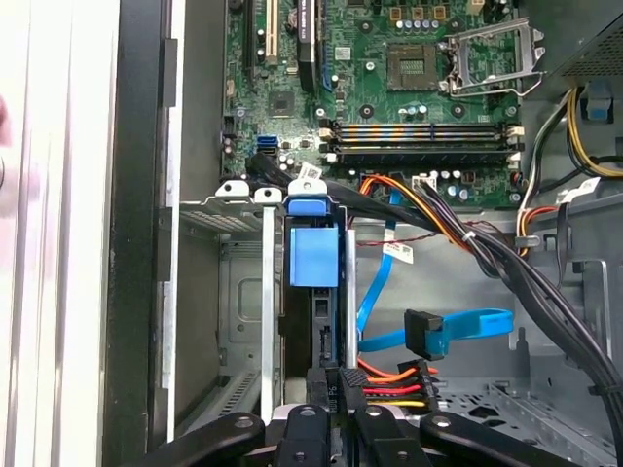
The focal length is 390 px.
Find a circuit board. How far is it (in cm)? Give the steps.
Pixel: (375, 80)
Edge pixels: (225, 104), (518, 104)
Apparent span = 518 − 225 = 293 px
Real span ≈ 24.3 cm
Depth = focal length × real span ÷ apparent span = 390 × 24.3 ÷ 293 = 32.3 cm
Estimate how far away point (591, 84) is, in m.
0.298
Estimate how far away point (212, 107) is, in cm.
29.0
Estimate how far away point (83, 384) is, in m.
0.330
